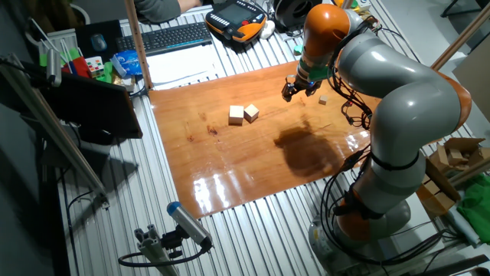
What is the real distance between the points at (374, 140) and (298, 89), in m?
0.526
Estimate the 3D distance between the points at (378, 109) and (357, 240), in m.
0.415
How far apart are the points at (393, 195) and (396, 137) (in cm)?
21.4
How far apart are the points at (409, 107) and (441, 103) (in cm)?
6.7
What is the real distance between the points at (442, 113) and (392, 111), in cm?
9.7
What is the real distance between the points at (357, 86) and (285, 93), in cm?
43.6
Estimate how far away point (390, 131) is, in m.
0.715
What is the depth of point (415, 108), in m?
0.695
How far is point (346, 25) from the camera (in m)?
0.966
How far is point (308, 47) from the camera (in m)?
1.043
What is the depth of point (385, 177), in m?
0.841
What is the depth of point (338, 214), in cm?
98.4
